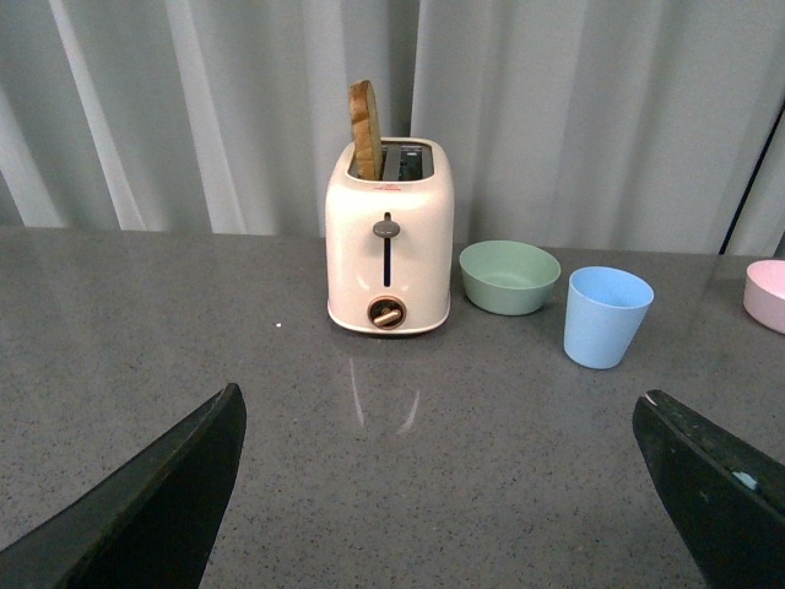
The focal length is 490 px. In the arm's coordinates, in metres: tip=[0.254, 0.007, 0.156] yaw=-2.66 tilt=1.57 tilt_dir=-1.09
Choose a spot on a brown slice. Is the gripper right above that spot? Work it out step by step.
Brown slice: at (364, 129)
Going straight down, the gripper lands: below the picture
Gap right in the picture ≈ -0.034 m
Gap up in the picture ≈ 0.433 m
Picture right, in the arm's axes = (cos(yaw), sin(yaw)) = (cos(-2.66), sin(-2.66)) = (-0.886, -0.463)
Picture up, in the arm's axes = (-sin(yaw), cos(yaw)) = (0.463, -0.886)
Move = gap right · picture right + gap up · picture up = -0.034 · (-0.886, -0.463) + 0.433 · (0.463, -0.886) = (0.231, -0.368) m
Goal = tip + move = (0.254, 0.007) + (0.231, -0.368) = (0.485, -0.361) m
Length of the move = √(0.231² + (-0.368)²) = 0.434 m
Lined up (within 0.02 m)? 0.434 ≥ 0.02, so no
